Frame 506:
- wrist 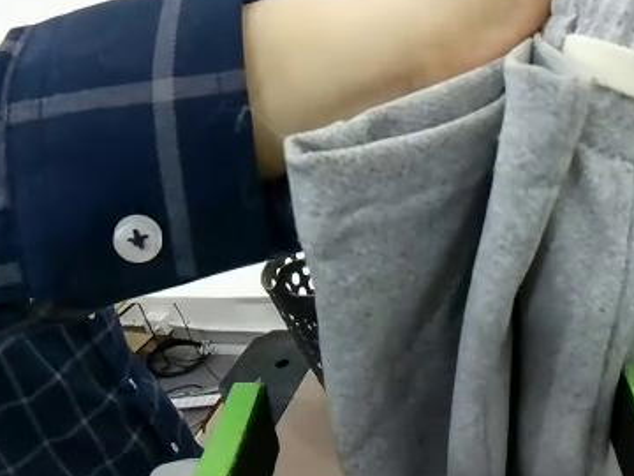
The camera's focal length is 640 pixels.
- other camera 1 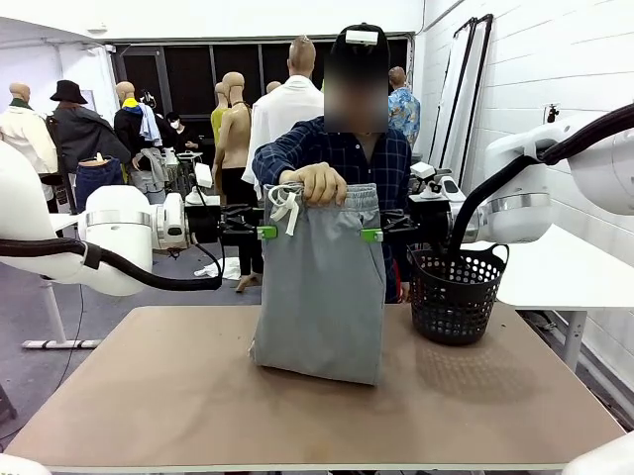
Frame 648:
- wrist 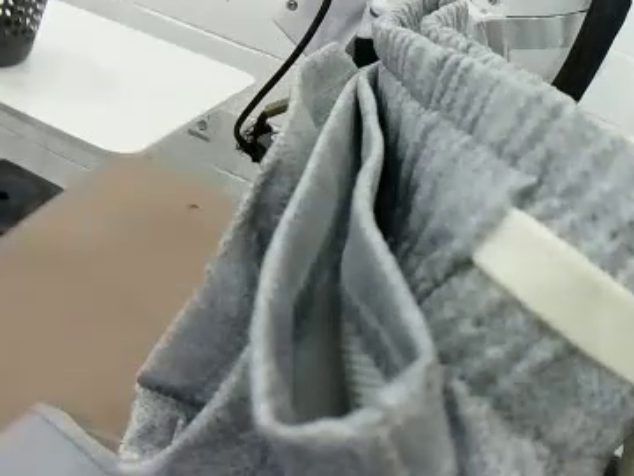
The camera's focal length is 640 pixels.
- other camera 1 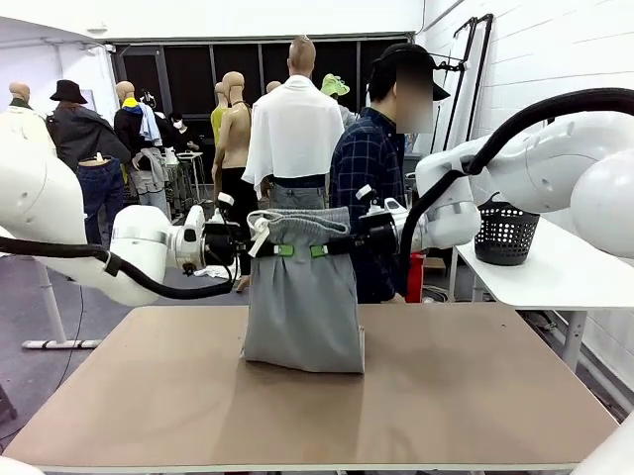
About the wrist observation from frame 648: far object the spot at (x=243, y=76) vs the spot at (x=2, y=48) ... The spot at (x=243, y=76).
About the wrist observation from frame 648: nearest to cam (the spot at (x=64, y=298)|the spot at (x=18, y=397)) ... The spot at (x=18, y=397).
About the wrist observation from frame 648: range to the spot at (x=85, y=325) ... 21.7 in.
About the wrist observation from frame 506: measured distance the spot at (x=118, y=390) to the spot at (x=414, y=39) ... 21.3 in.
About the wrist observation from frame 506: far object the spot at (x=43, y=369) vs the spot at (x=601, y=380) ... The spot at (x=43, y=369).
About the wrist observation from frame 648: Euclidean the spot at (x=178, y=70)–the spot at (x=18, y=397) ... 33.2 in.
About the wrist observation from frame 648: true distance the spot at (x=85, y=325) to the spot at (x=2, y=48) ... 23.8 in.
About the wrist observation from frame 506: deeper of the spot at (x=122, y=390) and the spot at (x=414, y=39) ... The spot at (x=122, y=390).
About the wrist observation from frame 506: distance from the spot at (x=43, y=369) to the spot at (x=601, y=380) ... 19.7 in.
